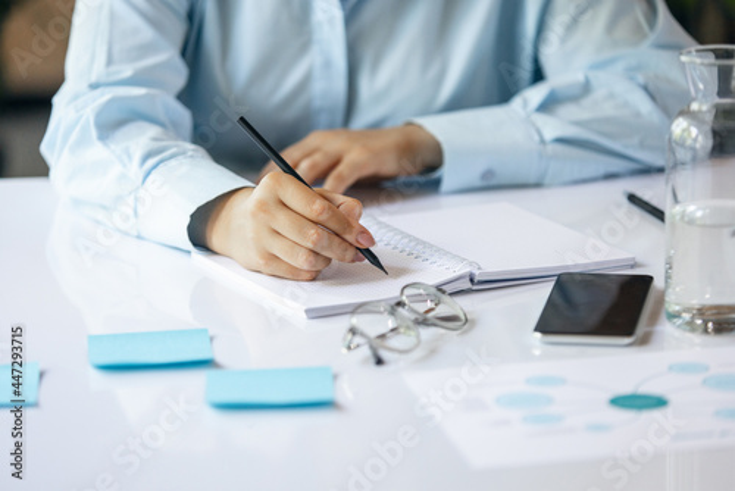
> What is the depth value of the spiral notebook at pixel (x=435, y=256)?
Its depth is about 106.0 centimetres.
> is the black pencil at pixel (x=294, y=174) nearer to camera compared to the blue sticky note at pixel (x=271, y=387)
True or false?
false
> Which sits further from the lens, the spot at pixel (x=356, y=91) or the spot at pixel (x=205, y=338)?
I'd go with the spot at pixel (x=356, y=91).
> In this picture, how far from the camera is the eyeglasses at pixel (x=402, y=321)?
Roughly 94.9 centimetres.
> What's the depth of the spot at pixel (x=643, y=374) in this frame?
Its depth is about 89.9 centimetres.
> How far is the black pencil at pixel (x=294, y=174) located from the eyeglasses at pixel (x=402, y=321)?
Close to 17.6 centimetres.
